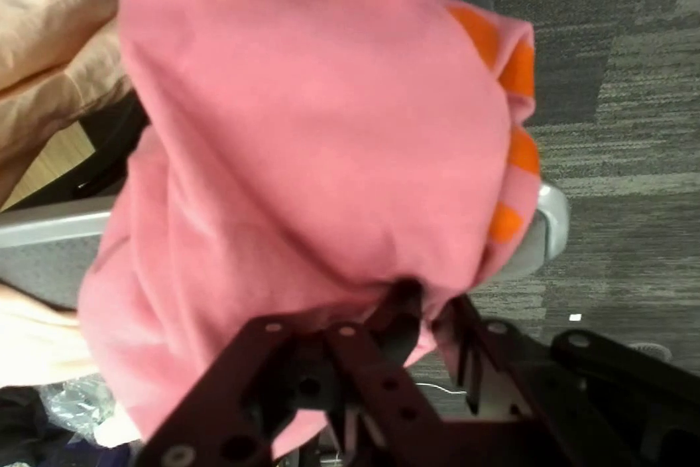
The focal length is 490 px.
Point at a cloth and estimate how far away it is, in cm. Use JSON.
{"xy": [334, 161], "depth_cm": 13.1}
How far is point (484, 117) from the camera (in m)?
0.127
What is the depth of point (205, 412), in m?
0.093
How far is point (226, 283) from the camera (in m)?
0.130
